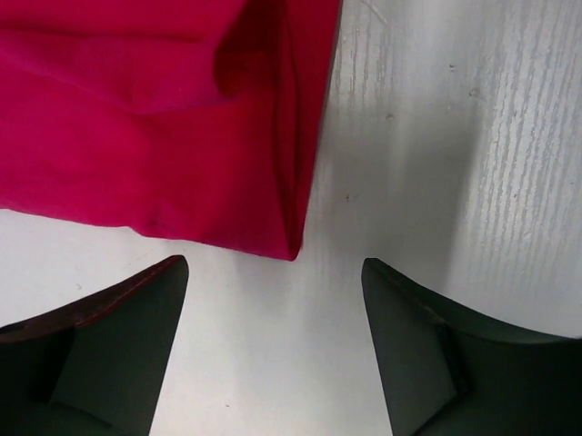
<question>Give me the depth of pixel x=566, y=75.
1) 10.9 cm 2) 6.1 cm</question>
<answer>1) 10.9 cm</answer>
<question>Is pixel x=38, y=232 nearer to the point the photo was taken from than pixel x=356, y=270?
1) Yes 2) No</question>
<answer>2) No</answer>
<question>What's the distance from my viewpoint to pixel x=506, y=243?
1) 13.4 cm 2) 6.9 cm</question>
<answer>1) 13.4 cm</answer>
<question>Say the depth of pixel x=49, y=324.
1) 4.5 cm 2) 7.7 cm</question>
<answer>2) 7.7 cm</answer>
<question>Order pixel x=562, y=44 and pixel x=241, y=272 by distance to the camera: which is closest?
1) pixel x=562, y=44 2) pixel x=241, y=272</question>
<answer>1) pixel x=562, y=44</answer>
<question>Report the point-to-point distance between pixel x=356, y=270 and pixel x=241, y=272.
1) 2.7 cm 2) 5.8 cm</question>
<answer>2) 5.8 cm</answer>
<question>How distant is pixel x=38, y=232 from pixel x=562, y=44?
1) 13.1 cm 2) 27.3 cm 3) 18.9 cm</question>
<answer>2) 27.3 cm</answer>
